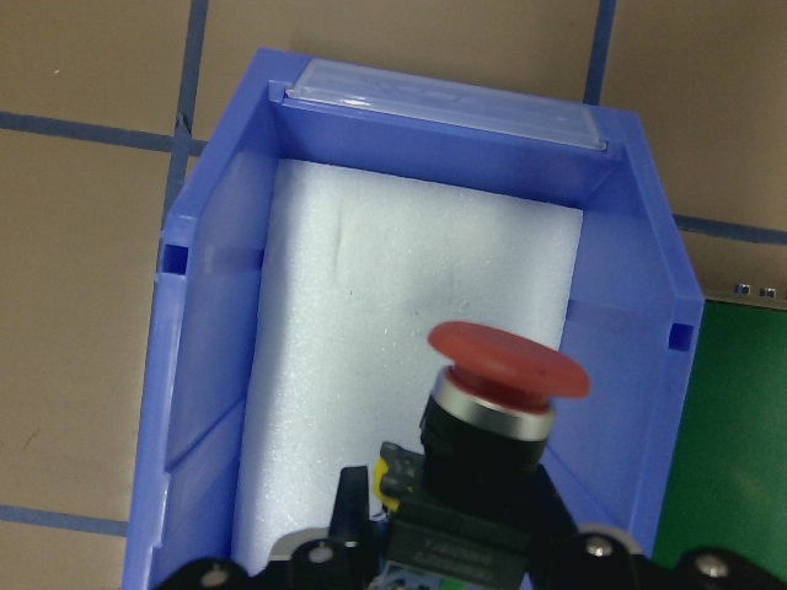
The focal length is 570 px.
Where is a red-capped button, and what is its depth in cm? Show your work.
Position in the image: (507, 369)
Edges: (428, 339), (578, 397)
Span in pixels = sqrt((578 - 428)^2 + (397 - 339)^2) = 161 px
True span: about 4.3 cm
Depth = focal length * true span / span in pixels = 570 * 4.3 / 161 = 15.2 cm
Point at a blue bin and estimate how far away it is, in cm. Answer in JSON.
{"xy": [581, 156], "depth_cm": 28.4}
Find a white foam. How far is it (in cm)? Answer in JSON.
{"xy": [378, 257], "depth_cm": 31.7}
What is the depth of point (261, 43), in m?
0.336
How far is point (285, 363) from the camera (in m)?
0.318
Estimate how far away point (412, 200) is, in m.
0.317
